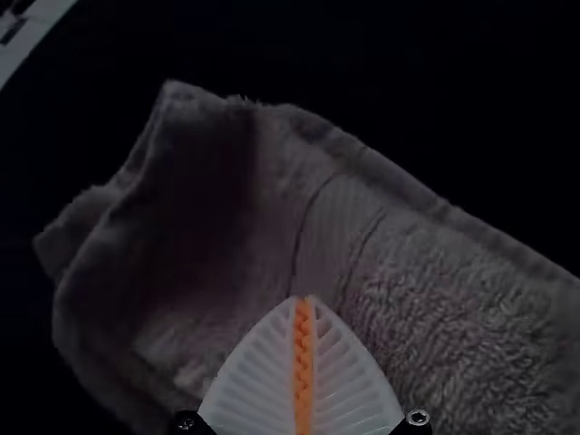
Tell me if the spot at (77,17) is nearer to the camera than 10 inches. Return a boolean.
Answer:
False
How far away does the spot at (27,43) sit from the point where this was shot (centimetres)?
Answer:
About 43.1 centimetres from the camera.
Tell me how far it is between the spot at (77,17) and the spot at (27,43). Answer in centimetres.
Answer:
roughly 8.9 centimetres
